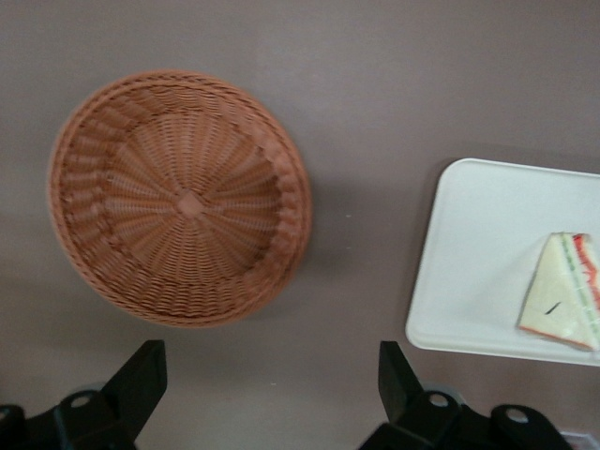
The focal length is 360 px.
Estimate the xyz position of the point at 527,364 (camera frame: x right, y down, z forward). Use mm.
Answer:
(327, 196, 526)

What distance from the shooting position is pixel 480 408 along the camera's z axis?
547mm

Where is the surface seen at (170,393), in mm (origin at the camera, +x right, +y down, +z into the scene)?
(-197, 243, 537)

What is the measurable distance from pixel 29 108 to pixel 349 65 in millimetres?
378

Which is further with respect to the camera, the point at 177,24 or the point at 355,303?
the point at 355,303

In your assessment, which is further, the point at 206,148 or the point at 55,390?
the point at 55,390

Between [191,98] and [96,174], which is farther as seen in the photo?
[96,174]

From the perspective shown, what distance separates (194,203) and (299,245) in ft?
0.463

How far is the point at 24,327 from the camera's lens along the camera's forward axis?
50.6 cm

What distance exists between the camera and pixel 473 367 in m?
0.527

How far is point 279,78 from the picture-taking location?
418 mm

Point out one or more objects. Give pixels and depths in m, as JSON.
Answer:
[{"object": "basket", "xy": [179, 197], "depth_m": 0.443}, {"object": "tray", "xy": [479, 254], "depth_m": 0.476}, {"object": "sandwich", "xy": [562, 302], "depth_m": 0.436}]

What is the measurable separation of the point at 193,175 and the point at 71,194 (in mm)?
137

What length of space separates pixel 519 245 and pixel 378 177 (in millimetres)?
210

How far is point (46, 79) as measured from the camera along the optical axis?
1.371 ft

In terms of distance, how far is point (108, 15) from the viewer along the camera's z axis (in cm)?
40.0

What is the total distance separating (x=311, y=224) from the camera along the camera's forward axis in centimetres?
46.6

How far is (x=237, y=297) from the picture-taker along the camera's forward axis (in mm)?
448
